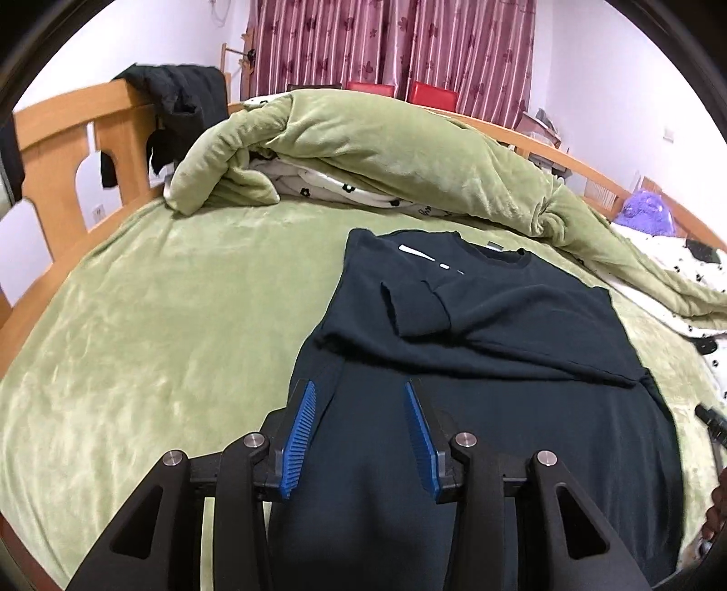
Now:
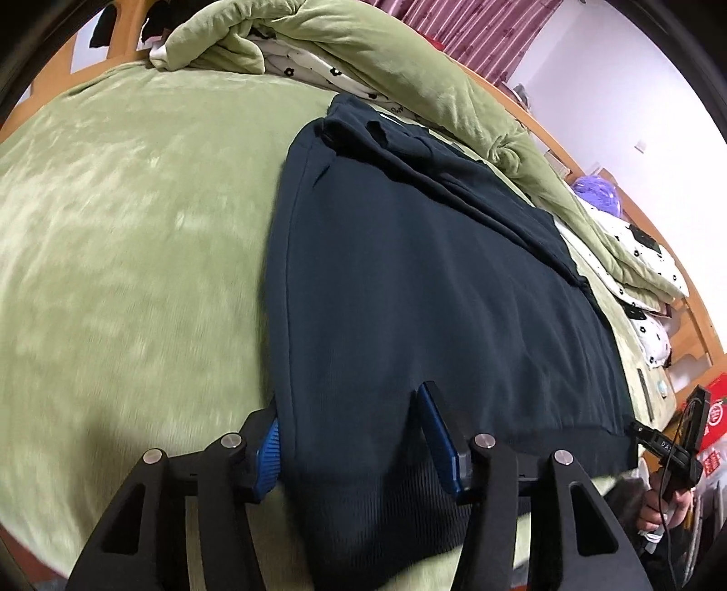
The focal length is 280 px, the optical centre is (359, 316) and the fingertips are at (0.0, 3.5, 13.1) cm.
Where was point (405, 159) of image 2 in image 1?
[421, 340]
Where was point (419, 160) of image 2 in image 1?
[438, 334]
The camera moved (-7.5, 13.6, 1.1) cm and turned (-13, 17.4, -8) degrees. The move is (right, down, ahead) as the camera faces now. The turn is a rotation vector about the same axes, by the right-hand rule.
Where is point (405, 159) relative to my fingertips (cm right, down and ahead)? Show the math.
Same point in image 1: (421, 340)
Lens distortion: too large to triangulate
Estimated depth ≈ 27.2 cm
Right of the camera ≈ 5.1 cm
Down from the camera ≈ -17.3 cm
From the fingertips = (right, down, depth) - fingertips = (5.1, -17.3, 27.2) - (0.0, 3.5, 13.1) = (5.1, -20.8, 14.1) cm
Would the fingertips close on that exact spot? no
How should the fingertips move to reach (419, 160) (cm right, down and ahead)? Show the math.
Same point in image 1: (438, 334)
Lens distortion: too large to triangulate
Estimated depth ≈ 27.6 cm
Right of the camera ≈ 6.8 cm
Down from the camera ≈ -17.6 cm
From the fingertips = (right, down, depth) - fingertips = (6.8, -17.6, 27.6) - (0.0, 3.5, 13.1) = (6.8, -21.1, 14.5) cm
Would the fingertips close on that exact spot? no
